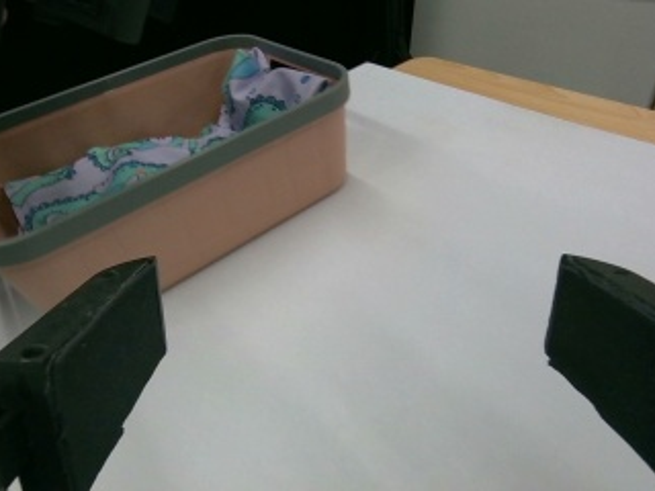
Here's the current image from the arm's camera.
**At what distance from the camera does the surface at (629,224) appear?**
29 cm

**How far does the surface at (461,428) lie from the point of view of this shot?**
21 cm

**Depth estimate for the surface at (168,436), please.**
22 cm

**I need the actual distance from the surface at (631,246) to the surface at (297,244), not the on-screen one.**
21 cm

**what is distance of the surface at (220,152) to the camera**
27 cm

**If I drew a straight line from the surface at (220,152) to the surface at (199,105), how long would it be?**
18 cm

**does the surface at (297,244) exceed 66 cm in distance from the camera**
no

